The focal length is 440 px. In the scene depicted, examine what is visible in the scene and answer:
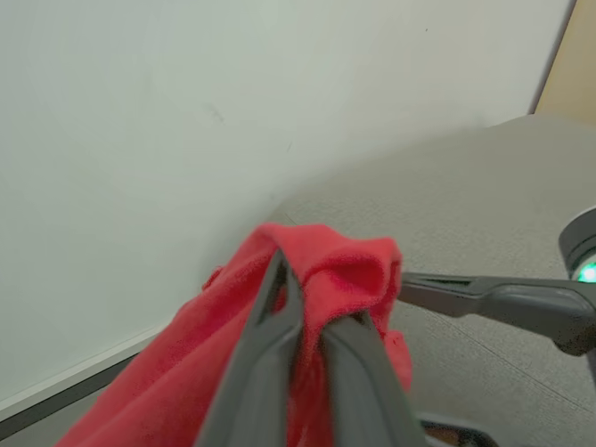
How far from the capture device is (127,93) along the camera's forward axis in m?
0.543

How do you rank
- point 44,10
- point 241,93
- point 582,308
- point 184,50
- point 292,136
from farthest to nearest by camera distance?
point 292,136, point 241,93, point 184,50, point 44,10, point 582,308

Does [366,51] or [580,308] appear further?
[366,51]

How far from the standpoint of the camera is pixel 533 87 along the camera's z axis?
151.3 cm

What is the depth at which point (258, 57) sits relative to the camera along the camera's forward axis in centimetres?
66.0

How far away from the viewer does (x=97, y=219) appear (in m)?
0.584

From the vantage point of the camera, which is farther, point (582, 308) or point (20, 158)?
point (20, 158)

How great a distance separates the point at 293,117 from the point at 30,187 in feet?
1.399

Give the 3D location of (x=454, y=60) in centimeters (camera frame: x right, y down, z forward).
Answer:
(38.7, -40.4, 106.6)

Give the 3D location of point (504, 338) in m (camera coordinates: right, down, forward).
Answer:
(0.225, 0.125, 0.470)

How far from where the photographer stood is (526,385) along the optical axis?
0.441 metres

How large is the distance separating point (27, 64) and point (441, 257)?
1.741 feet

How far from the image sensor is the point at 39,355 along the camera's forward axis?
60.3 centimetres

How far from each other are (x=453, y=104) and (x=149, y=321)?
3.061 feet

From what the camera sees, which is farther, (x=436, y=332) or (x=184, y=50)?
(x=184, y=50)

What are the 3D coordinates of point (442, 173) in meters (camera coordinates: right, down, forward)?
(0.269, -0.094, 0.810)

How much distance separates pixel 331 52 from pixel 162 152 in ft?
1.170

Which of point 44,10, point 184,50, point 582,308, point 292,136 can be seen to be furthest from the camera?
point 292,136

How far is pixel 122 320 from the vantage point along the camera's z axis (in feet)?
2.235

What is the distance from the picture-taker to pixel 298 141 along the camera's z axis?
799 millimetres

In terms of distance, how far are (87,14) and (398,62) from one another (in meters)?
0.633

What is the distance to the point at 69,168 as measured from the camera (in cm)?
52.9

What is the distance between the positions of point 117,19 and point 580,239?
1.695 ft
